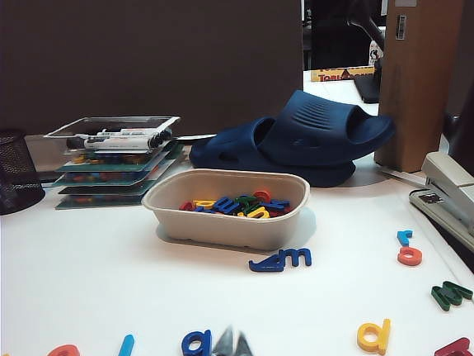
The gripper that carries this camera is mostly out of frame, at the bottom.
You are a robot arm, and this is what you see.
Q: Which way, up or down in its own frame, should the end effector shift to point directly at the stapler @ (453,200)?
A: In the tool frame, pointing straight at the stapler @ (453,200) requires the gripper to move down.
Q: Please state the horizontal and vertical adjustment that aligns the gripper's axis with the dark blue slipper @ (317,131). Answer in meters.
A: The gripper should go 0.066 meters right and 0.106 meters down.
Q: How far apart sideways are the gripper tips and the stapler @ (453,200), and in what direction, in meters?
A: Should be 0.202 meters right.
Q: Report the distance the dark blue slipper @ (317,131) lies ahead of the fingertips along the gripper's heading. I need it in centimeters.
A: Approx. 41.1 centimeters.
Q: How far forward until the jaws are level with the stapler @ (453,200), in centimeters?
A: 28.6 centimeters or so.
